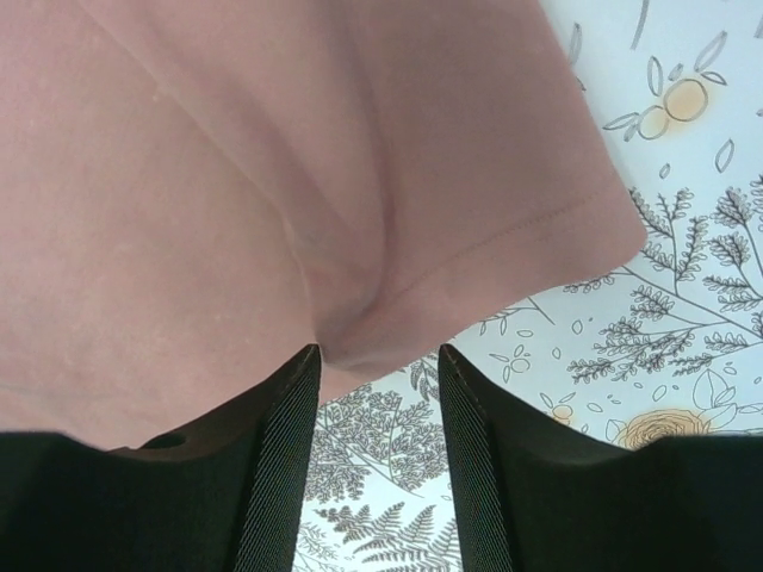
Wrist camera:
### distance left right from fingers to the cloth located at (227, 167)? [mm] Digits only. Use signs: + is right.
-52

